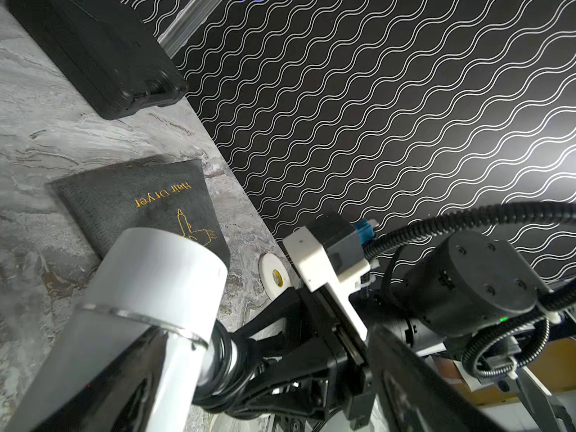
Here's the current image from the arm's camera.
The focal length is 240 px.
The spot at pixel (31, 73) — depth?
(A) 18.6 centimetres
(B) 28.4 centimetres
(B) 28.4 centimetres

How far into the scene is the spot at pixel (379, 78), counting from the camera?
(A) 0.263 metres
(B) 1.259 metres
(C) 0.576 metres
(C) 0.576 metres

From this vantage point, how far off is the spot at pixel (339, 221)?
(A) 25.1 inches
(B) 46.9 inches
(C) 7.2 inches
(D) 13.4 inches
(C) 7.2 inches

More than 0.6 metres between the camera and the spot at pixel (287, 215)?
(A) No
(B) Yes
(B) Yes

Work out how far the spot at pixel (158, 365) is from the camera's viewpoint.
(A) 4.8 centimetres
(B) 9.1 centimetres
(B) 9.1 centimetres

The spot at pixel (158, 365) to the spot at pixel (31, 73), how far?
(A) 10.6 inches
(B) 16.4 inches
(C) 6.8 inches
(B) 16.4 inches

